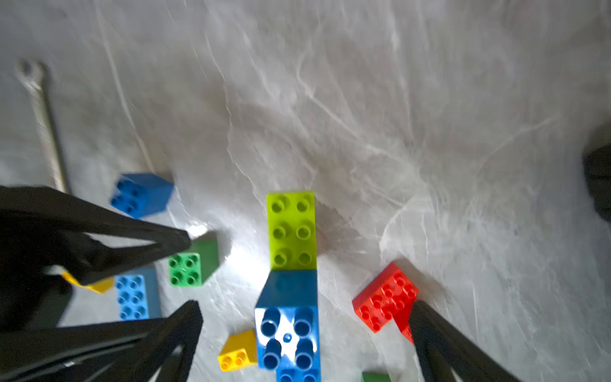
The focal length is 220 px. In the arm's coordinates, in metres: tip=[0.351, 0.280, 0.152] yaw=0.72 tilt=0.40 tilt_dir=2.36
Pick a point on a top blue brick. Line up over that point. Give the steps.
Top blue brick: pixel (287, 333)
Spot straight below the gripper: (306, 292)
Offset right in the picture ≈ -0.010 m
Offset up in the picture ≈ -0.017 m
Picture right, in the arm's axes = (cos(yaw), sin(yaw)) = (cos(0.72), sin(0.72)) = (0.752, 0.659)
Picture up, in the arm's axes = (-sin(yaw), cos(yaw)) = (-0.659, 0.752)
Move = offset right × picture right + offset up × picture up = -0.010 × (0.752, 0.659) + (-0.017) × (-0.659, 0.752) = (0.004, -0.019) m
New position = tip + move = (0.351, 0.280) + (0.004, -0.019) = (0.355, 0.261) m
Length of the move = √(0.004² + (-0.019)²) = 0.019 m
Lined up already (within 0.02 m)? 0.019 < 0.02, so yes
